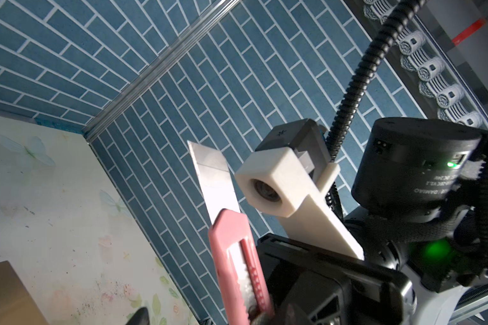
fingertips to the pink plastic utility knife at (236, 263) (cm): 3
